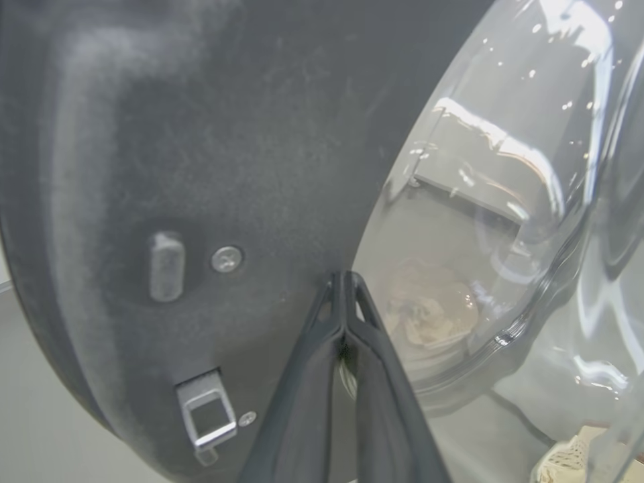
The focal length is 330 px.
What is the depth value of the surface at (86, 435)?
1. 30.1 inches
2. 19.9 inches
2. 19.9 inches
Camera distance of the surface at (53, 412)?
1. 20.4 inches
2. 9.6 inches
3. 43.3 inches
1. 20.4 inches
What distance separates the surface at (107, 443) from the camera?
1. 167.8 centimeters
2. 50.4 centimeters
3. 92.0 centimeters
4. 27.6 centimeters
2. 50.4 centimeters
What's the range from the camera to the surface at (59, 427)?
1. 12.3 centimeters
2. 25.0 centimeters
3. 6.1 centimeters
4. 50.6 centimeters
4. 50.6 centimeters
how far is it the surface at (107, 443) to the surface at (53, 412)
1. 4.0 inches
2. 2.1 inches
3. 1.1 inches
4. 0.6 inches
1. 4.0 inches
